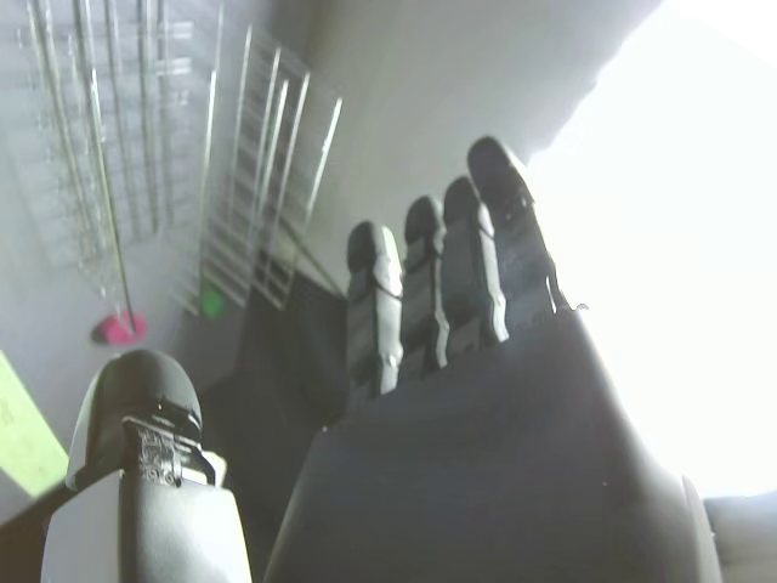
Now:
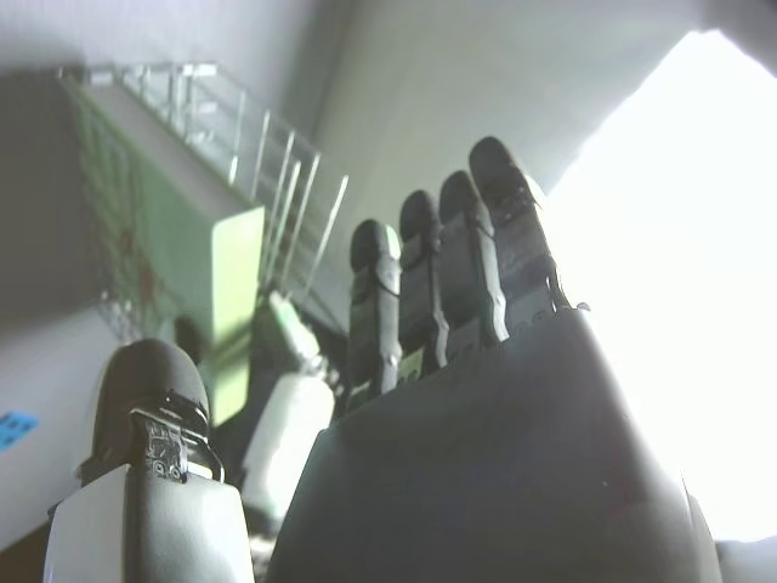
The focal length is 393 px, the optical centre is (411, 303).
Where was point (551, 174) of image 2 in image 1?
[558, 112]
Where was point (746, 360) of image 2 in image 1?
[754, 308]
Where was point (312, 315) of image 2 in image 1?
[306, 274]
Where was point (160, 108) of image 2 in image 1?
[129, 30]
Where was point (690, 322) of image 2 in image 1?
[699, 269]
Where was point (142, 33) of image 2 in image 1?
out of view
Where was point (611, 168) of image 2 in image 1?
[625, 100]
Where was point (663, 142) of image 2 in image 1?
[682, 69]
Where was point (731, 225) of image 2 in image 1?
[750, 161]
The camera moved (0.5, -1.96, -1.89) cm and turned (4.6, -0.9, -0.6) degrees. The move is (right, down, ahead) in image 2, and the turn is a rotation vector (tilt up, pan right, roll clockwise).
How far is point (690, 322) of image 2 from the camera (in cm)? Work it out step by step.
In image 1: (699, 269)
Lens distortion: small
Corrected for the turn = (699, 269) rotated by (-4.6, 0.9, 0.6) degrees = (708, 303)
Shift in y = 303 − 322 = -19 px
Pixels from centre = 303 − 303 = 0 px
Depth = (focal length × move down − pixels from centre × move ahead) / shift = (393 × (-1.96) − 0 × (-1.89)) / (-19) = (-770.28 − 0) / (-19) = -770.28 / (-19) = 40.5 cm
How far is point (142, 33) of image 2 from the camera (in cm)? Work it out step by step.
In image 1: out of view, so can't triangulate
Estimated depth ≈ 25.1 cm
